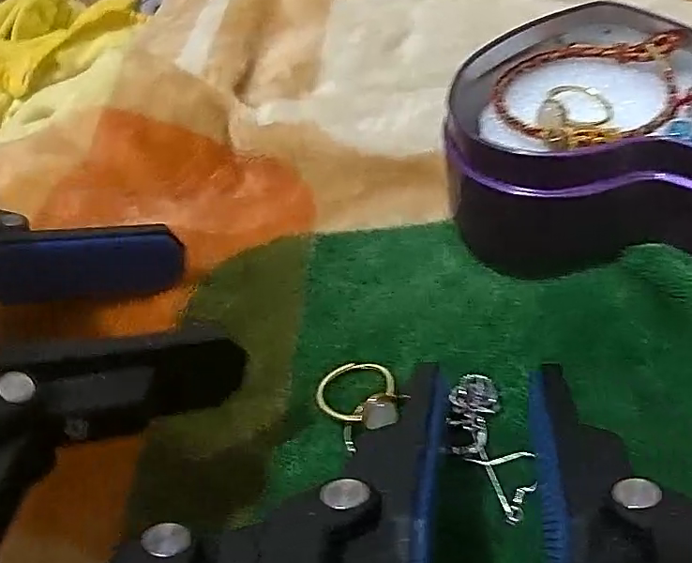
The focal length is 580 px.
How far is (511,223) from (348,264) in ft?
0.16

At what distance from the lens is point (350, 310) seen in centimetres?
15.4

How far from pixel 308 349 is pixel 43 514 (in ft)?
0.28

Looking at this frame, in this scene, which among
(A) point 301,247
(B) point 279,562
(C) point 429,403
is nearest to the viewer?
(B) point 279,562

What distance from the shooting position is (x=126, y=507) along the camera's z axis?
0.13 metres

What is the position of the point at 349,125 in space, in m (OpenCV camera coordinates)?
(0.000, -0.054, 0.199)

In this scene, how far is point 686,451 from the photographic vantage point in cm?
10.2

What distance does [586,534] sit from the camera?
0.230ft

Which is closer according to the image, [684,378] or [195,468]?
[684,378]

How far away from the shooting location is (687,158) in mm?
111

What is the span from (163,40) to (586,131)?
0.23 m

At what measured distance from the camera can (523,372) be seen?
12.7 centimetres

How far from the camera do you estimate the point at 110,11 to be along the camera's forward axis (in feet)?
1.78

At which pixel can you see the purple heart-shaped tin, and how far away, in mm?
(628, 203), 121 mm

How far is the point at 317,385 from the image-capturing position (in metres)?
0.14

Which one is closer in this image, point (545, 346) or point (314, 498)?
point (314, 498)

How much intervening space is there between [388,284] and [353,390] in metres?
0.03

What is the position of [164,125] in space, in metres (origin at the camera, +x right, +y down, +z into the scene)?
(-0.069, -0.055, 0.202)

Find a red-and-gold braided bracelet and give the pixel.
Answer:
[591,88]
